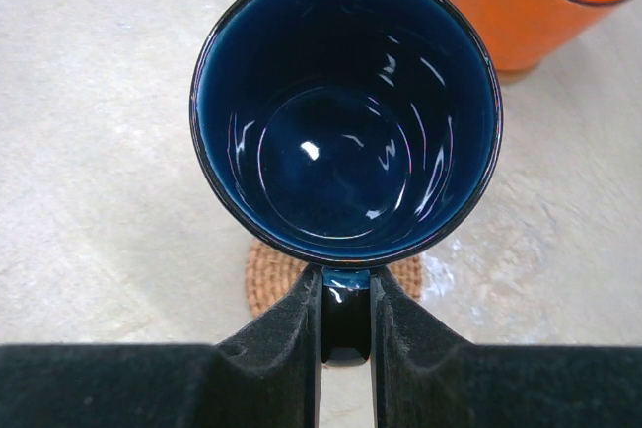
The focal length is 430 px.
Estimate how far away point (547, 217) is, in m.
0.298
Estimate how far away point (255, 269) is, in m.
0.247
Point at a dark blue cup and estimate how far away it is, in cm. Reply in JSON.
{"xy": [347, 114], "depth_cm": 17.2}
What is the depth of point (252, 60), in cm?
13.7
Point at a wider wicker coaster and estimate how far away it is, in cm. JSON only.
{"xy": [271, 272], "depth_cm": 24.8}
